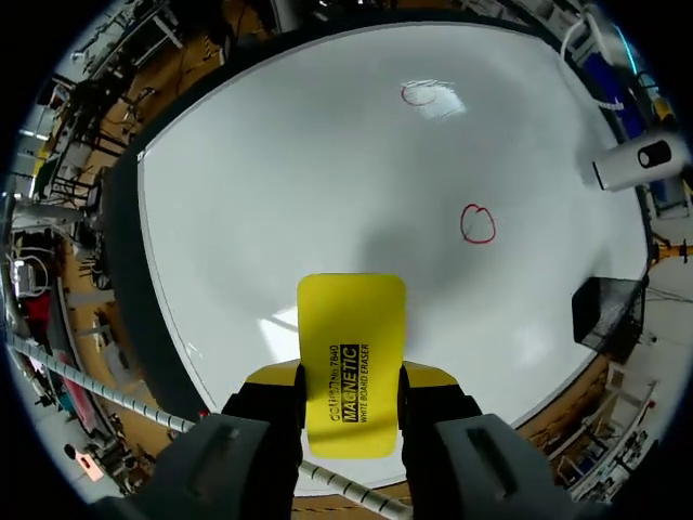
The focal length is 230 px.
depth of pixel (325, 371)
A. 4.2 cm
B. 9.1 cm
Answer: B
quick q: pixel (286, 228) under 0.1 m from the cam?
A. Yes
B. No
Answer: B
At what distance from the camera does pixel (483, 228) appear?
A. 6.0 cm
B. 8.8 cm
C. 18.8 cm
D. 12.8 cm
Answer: C
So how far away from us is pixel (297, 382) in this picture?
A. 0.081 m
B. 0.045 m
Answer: A
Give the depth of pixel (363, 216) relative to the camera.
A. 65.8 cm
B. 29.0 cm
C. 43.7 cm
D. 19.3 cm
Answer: D
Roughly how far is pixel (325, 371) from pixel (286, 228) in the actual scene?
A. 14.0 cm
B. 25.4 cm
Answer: A
